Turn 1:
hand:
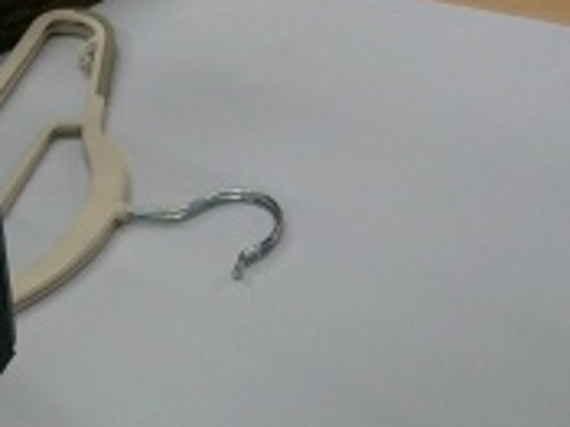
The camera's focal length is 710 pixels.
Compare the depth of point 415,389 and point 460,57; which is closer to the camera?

point 415,389

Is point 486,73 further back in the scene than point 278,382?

yes

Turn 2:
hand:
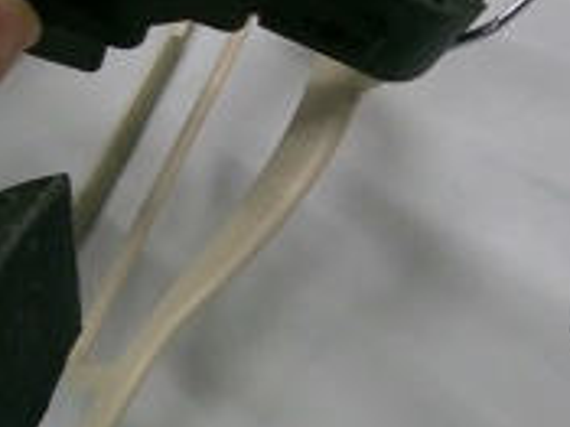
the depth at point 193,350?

19.4 centimetres

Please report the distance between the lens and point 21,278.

7.9 centimetres

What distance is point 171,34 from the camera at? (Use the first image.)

48.9 centimetres

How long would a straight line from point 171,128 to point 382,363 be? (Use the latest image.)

12.1 centimetres

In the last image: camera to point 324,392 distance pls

17.6 centimetres

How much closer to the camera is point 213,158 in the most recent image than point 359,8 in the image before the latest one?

24.4 centimetres

